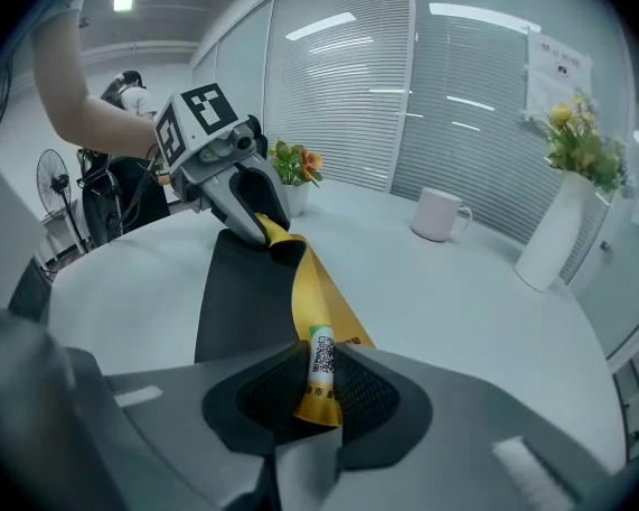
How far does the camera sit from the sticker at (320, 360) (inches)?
3.9 inches
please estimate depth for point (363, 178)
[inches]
34.3 inches
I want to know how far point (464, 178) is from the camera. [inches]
21.9 inches
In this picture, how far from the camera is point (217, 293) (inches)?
6.2 inches
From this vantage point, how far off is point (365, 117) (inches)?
28.1 inches
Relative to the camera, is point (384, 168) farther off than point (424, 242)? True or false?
true
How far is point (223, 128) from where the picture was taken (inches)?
5.4 inches
